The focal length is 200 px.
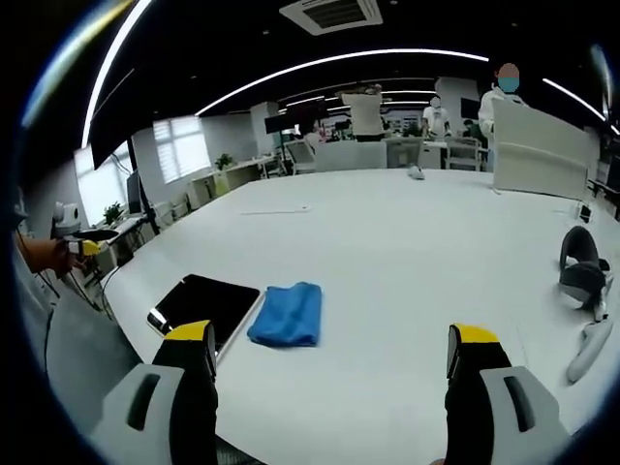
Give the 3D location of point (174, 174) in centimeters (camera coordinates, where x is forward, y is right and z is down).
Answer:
(398.9, -375.5, -152.7)

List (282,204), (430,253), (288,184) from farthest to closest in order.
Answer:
(288,184) > (282,204) > (430,253)

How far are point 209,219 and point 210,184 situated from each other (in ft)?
14.814

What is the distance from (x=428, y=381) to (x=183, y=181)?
573.8cm

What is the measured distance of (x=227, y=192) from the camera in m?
3.796

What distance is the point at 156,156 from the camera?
135.37 inches

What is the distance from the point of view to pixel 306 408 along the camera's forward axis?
0.154 metres

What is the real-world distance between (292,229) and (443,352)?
450mm

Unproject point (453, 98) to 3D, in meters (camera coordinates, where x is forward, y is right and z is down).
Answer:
(3.353, 3.183, -3.339)

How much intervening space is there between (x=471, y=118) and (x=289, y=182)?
358.9 centimetres

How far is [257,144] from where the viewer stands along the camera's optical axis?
19.173ft

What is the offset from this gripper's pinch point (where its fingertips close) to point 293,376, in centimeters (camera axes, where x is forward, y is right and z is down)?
(6.4, -4.6, 10.7)

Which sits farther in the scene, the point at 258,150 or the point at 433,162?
the point at 258,150

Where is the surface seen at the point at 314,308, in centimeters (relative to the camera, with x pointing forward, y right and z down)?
(27.1, -1.2, 10.2)

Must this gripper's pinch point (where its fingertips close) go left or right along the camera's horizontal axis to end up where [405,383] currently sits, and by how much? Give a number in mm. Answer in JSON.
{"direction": "right", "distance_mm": 77}

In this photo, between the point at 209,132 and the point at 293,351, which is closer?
the point at 293,351

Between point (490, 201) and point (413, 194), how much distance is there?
0.294m

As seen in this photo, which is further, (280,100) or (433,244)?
(280,100)

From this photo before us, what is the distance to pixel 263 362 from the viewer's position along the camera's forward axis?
21.0cm

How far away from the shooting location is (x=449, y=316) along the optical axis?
0.224 metres

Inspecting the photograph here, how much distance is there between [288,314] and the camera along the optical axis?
0.833 feet

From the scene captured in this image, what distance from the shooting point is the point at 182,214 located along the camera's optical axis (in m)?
4.214

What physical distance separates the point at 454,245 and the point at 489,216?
22.9cm

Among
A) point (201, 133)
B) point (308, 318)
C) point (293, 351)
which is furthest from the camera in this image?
point (201, 133)

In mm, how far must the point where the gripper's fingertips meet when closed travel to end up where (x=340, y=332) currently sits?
134

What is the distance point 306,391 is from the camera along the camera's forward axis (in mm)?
173

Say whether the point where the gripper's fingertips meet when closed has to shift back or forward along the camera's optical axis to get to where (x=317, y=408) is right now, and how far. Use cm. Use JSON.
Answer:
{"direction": "forward", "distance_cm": 2.6}
